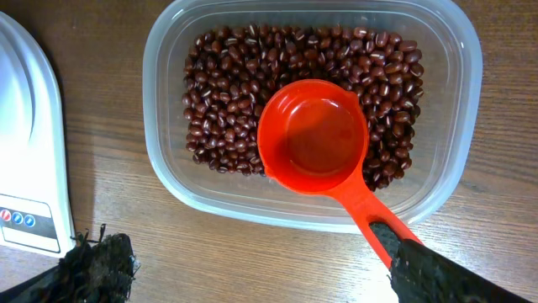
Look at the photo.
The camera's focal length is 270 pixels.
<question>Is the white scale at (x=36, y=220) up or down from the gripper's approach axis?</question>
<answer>Down.</answer>
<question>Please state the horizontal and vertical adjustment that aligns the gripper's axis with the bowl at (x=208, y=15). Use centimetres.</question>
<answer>Left by 3.1cm, up by 7.6cm.</answer>
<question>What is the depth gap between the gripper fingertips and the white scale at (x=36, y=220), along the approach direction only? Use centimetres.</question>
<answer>~12.9cm.</answer>
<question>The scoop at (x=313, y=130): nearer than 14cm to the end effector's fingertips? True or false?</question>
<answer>True.</answer>
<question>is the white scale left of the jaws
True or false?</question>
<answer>True.</answer>
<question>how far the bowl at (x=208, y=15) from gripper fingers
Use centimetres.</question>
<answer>~11.8cm.</answer>
